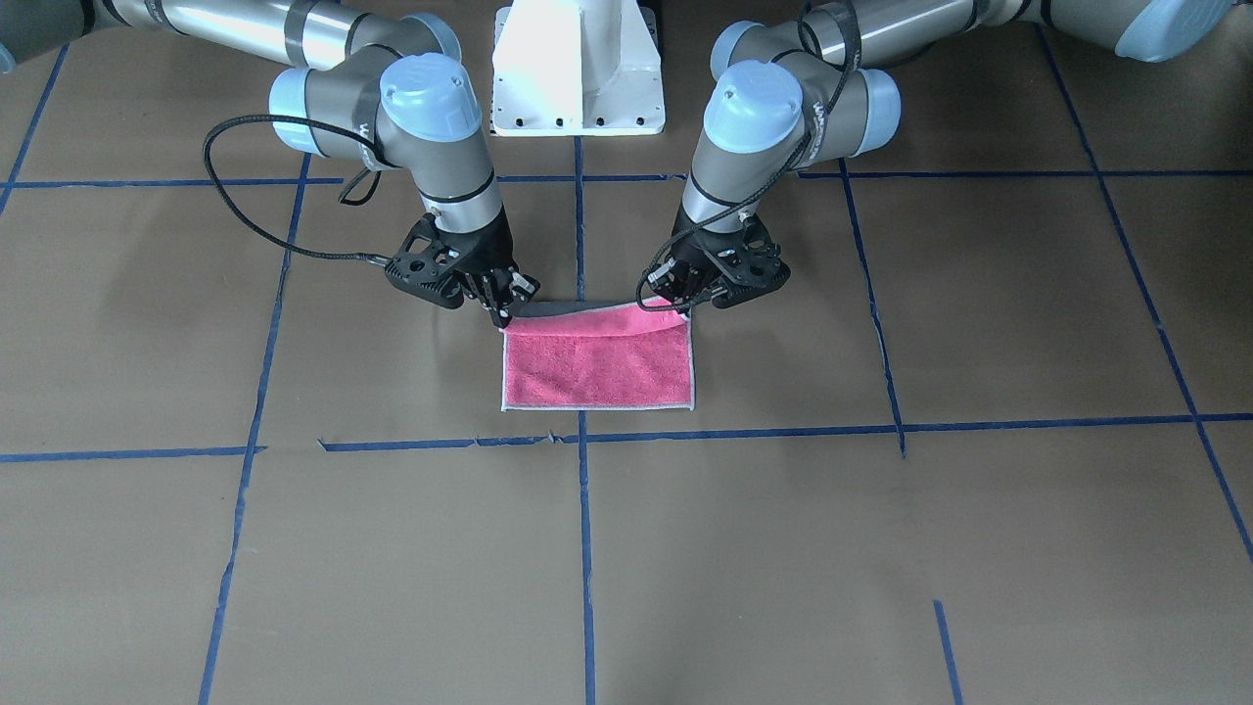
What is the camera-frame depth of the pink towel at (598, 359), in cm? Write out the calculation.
Edges: (597, 310), (598, 408)
Physical size ~ 12.9 cm
Apparent size = sqrt((598 - 597)**2 + (408 - 310)**2) = 98 px
Focal length ~ 680 px
Distance = focal length * physical size / apparent size = 680 * 12.9 / 98 = 89.5 cm
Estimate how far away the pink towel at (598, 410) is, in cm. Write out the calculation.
Edges: (502, 410), (693, 409)
Physical size ~ 24.0 cm
Apparent size = sqrt((693 - 502)**2 + (410 - 409)**2) = 191 px
Distance = focal length * physical size / apparent size = 680 * 24.0 / 191 = 85.4 cm
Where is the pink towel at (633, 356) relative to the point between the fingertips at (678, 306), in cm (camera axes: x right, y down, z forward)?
-5.7, 6.3, 2.5
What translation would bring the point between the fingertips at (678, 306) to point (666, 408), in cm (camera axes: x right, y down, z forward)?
-1.6, 12.9, -0.2
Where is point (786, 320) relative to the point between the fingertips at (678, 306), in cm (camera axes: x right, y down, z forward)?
15.0, 1.4, 6.0
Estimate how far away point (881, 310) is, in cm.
92.7
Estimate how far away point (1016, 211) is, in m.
1.012
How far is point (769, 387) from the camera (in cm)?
87.8
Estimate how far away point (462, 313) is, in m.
0.895
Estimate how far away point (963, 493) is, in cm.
82.4
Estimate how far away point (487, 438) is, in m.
0.832
